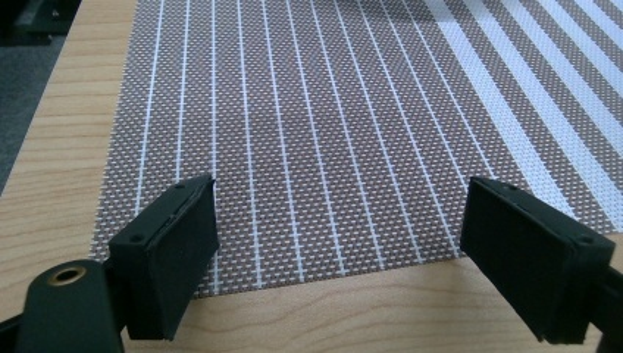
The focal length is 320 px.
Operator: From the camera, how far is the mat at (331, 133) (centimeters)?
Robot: Approximately 12.6 cm.
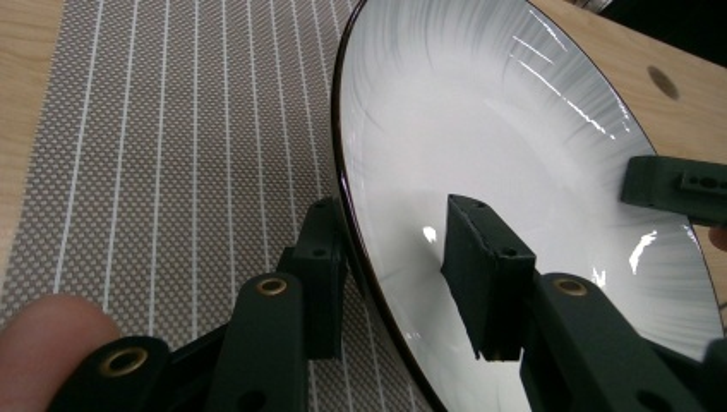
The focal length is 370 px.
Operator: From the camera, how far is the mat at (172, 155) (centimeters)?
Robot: Approximately 14.4 cm.
